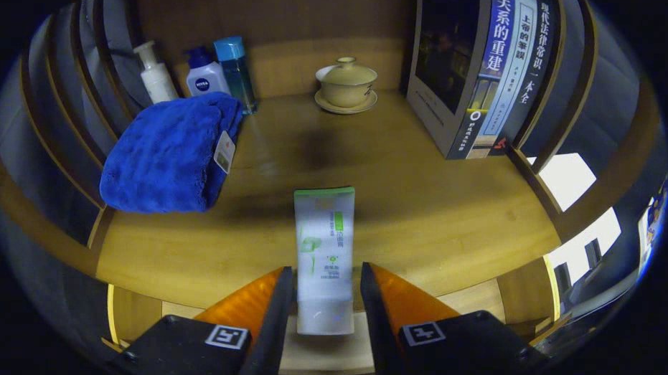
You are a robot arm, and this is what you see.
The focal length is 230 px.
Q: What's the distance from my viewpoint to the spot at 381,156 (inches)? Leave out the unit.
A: 10.4
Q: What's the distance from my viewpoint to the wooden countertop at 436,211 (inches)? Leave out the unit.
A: 8.2
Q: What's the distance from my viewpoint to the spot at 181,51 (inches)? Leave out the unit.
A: 10.9
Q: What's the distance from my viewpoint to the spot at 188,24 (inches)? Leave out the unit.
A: 9.3
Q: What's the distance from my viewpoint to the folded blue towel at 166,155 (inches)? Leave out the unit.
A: 8.2
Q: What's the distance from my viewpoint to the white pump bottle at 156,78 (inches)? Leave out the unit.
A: 10.5
